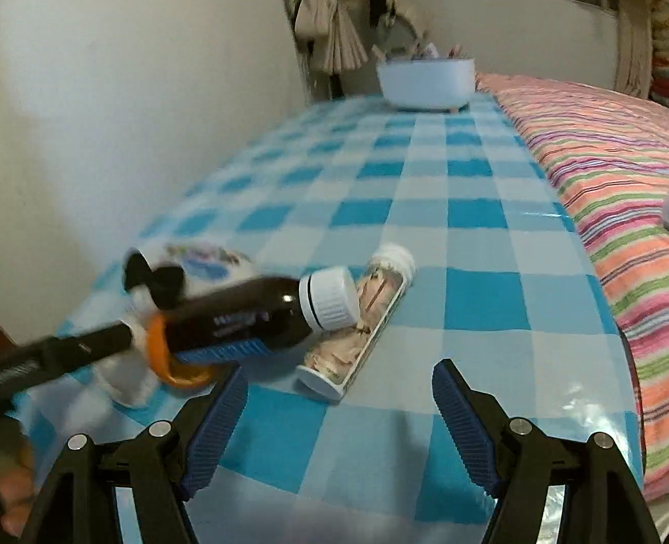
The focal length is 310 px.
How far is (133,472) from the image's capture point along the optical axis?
2.09 inches

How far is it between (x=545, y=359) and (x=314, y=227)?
0.767 feet

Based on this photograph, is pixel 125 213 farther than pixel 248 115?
No

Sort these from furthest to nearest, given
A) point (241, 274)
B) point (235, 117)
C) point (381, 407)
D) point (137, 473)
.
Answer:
1. point (235, 117)
2. point (241, 274)
3. point (381, 407)
4. point (137, 473)

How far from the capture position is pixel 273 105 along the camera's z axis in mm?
1139

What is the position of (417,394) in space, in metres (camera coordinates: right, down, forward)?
(0.044, 0.065, 0.154)

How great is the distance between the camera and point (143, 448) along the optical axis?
0.062m

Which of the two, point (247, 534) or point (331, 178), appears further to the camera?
point (331, 178)

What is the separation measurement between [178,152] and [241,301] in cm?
74.6

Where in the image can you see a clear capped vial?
(371, 314)

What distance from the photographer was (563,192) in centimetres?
31.4

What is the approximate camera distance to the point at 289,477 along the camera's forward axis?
0.132 meters

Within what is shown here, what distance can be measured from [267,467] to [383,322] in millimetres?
107

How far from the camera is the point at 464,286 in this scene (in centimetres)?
20.4

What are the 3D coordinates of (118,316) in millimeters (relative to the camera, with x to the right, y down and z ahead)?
(-228, 45, 272)

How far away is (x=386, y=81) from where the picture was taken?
1.884 feet

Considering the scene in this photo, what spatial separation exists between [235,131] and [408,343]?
985mm

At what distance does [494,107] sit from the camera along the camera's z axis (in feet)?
1.870
